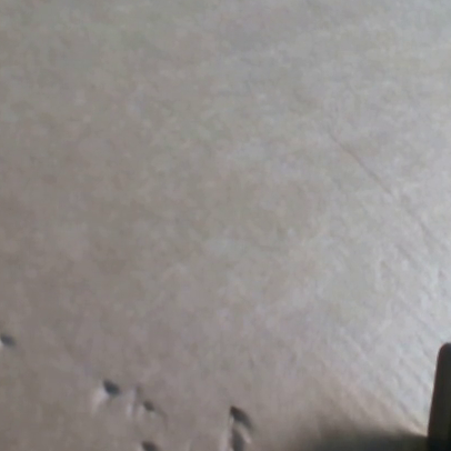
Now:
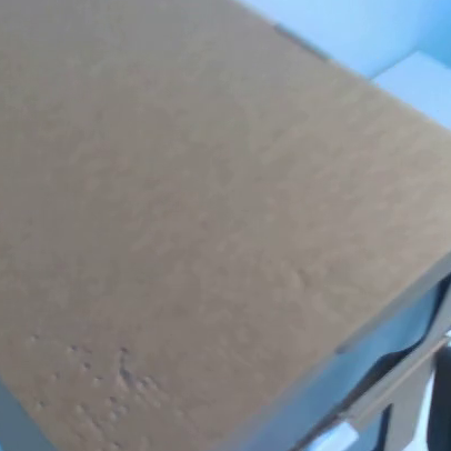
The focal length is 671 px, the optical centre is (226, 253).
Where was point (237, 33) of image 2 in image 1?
out of view
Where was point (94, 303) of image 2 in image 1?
[154, 271]
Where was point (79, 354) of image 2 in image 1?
[123, 413]
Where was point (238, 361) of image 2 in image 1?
out of view
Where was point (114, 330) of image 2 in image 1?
[209, 352]
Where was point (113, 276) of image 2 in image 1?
[192, 208]
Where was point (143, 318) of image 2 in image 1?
[271, 329]
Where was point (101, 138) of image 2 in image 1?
out of view
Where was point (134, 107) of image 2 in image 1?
out of view
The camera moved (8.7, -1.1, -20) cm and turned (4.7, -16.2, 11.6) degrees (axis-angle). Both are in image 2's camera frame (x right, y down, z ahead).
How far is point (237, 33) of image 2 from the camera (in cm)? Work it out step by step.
Same point in image 1: out of view, so can't triangulate
Depth ≈ 47.4 cm
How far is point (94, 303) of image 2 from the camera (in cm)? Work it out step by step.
Same point in image 1: (154, 271)
Lens distortion: small
With the camera's turn undone = (154, 271) rotated by (-4.7, 16.2, -11.6) degrees = (355, 322)
Shift in x = 355 - 94 = 261 px
Pixels from centre = 355 - 226 = 129 px
Depth = (focal length · move right - pixels from centre · move ahead) / shift = (671 · 8.7 - 129 · (-20)) / 261 = (5837.7 - (-2580)) / 261 = 8417.7 / 261 = 32.3 cm
